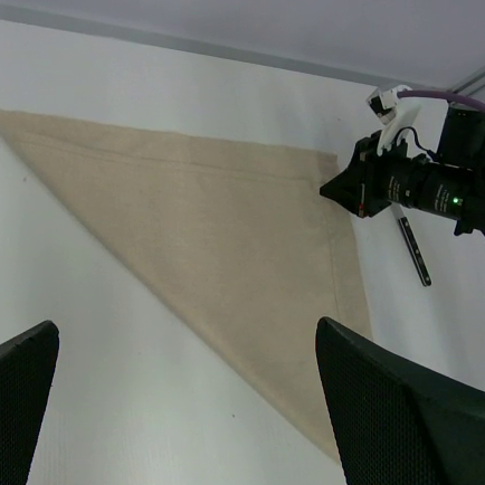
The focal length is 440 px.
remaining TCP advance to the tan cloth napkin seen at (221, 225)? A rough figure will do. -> 13 in
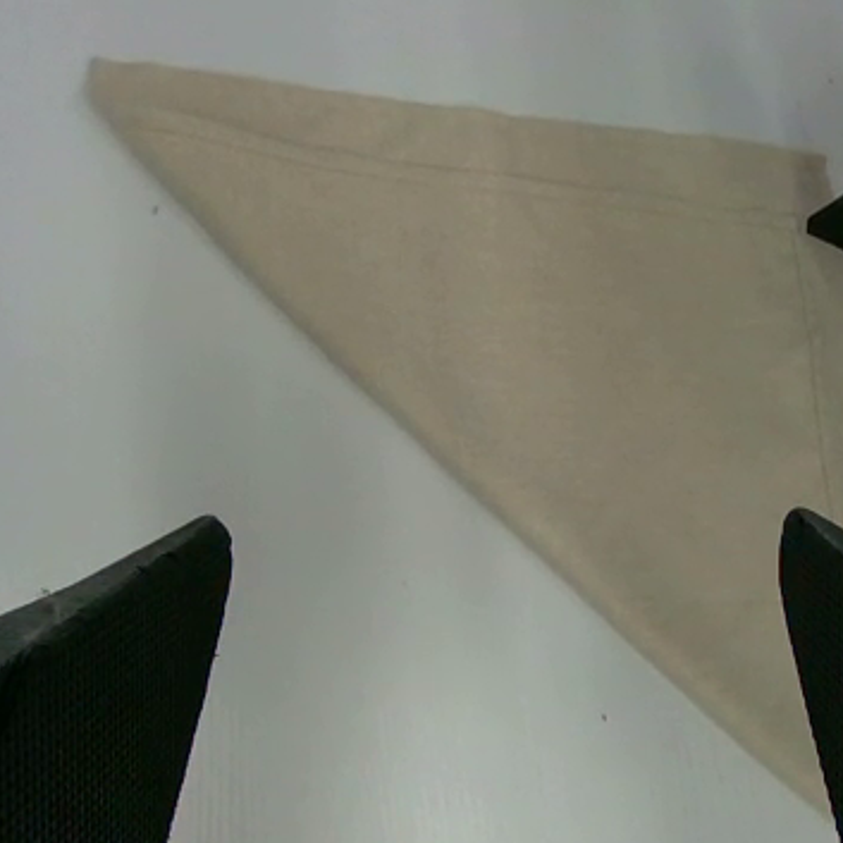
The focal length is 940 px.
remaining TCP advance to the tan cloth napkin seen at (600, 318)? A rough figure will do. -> 13 in
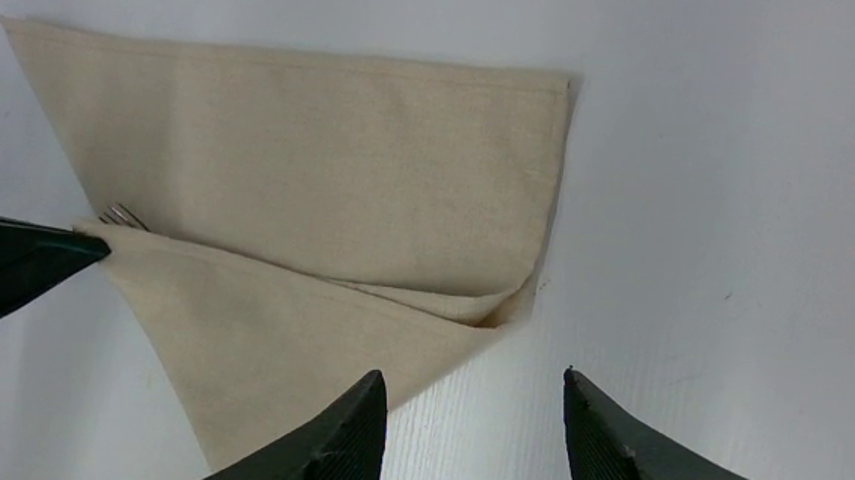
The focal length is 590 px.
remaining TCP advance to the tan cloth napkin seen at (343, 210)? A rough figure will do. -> 9 in
